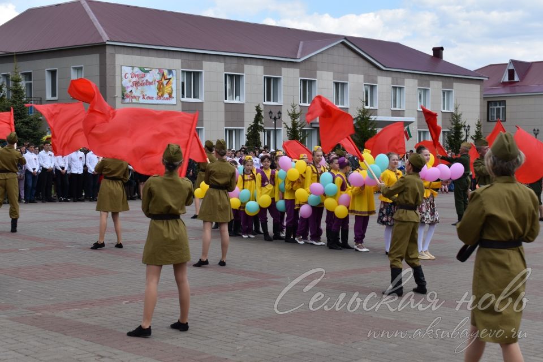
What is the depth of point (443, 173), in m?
13.11
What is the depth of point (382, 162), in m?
12.50
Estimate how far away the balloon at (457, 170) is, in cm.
1371.9
